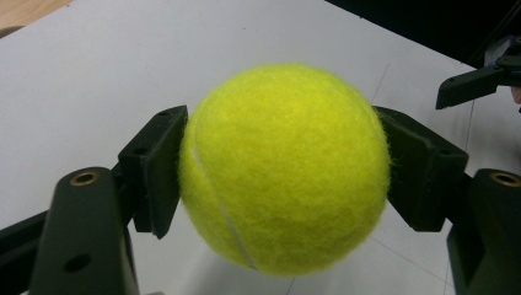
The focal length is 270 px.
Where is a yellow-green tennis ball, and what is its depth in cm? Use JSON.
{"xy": [284, 162], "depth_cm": 7.3}
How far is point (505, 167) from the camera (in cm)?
24.0
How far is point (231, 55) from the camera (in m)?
0.257
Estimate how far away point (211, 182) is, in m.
0.079
